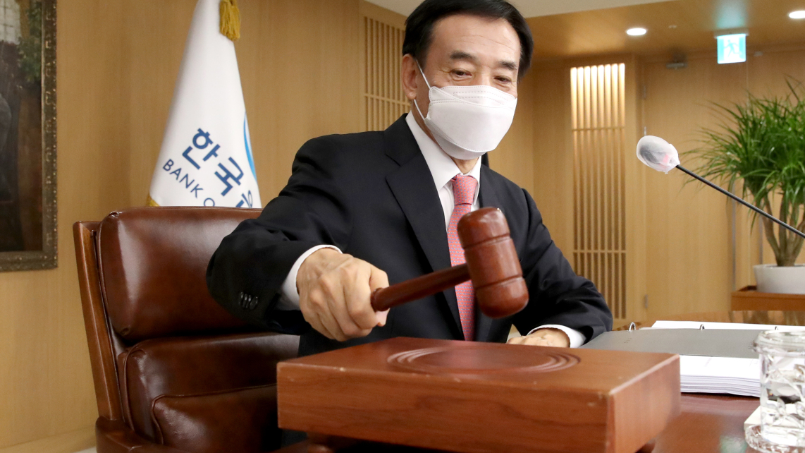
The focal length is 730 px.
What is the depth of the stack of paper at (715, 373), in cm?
108.5
